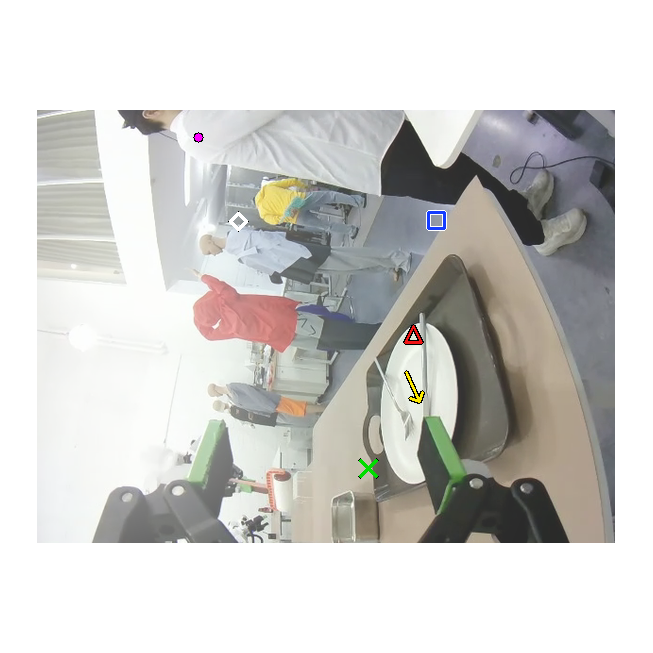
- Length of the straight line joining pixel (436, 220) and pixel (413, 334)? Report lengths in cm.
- Measured in 3D, the distance from pixel (436, 220) to pixel (413, 334) is 192.9 cm.
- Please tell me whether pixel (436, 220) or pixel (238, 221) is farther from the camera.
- Ranking pixel (436, 220) and pixel (238, 221) by depth, the farther comes out as pixel (238, 221).
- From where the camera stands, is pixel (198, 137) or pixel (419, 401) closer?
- Between pixel (198, 137) and pixel (419, 401), the one closer to the camera is pixel (419, 401).
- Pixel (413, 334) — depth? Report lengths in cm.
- The depth at pixel (413, 334) is 56.9 cm.
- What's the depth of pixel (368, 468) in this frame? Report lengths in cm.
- The estimated depth of pixel (368, 468) from the camera is 73.4 cm.
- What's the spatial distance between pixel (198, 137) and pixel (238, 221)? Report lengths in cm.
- The segment joining pixel (198, 137) and pixel (238, 221) has a length of 408.4 cm.
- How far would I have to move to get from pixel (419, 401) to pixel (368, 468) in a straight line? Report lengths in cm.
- Measured in 3D, the distance from pixel (419, 401) to pixel (368, 468) is 29.9 cm.
